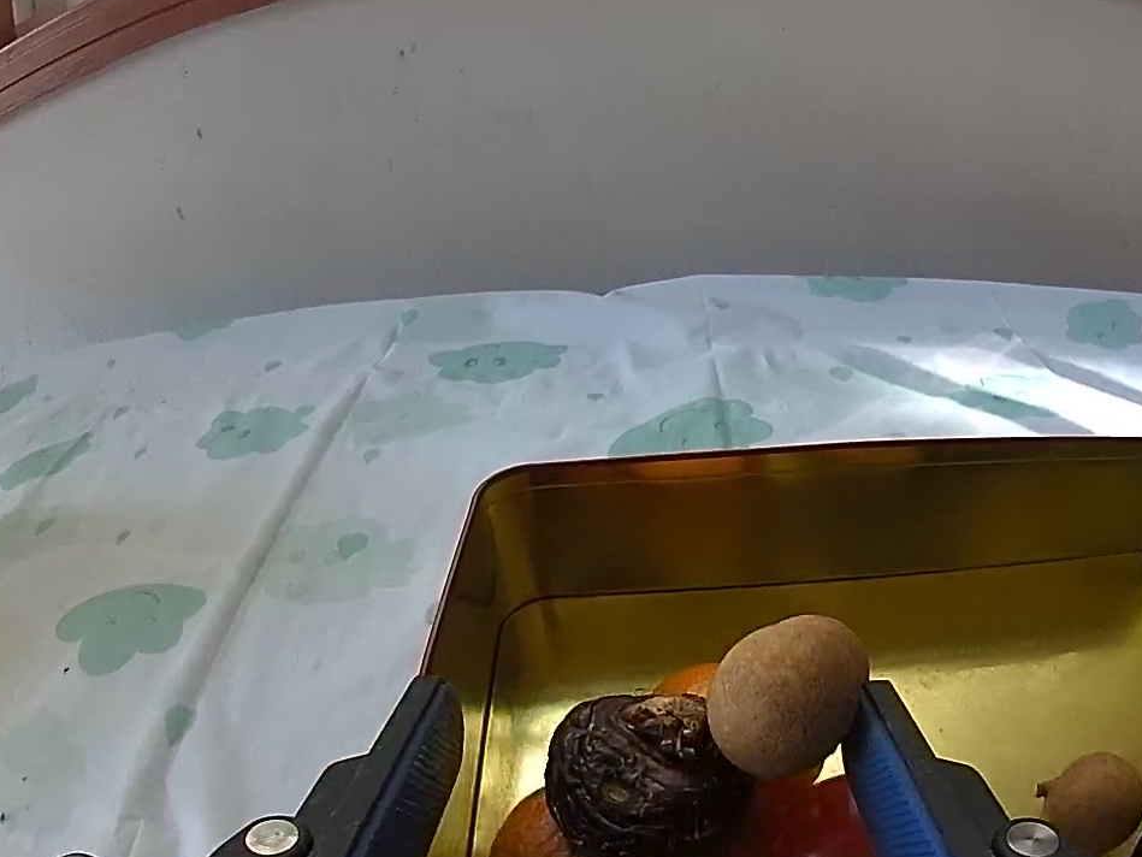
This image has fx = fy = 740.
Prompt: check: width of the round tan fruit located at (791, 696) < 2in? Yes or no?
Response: Yes.

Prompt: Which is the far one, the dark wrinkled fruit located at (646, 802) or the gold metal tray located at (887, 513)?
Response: gold metal tray

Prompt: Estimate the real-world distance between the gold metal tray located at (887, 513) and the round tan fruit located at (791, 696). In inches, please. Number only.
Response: 4.5

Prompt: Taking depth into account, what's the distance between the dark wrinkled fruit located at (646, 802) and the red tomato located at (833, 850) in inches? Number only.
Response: 1.7

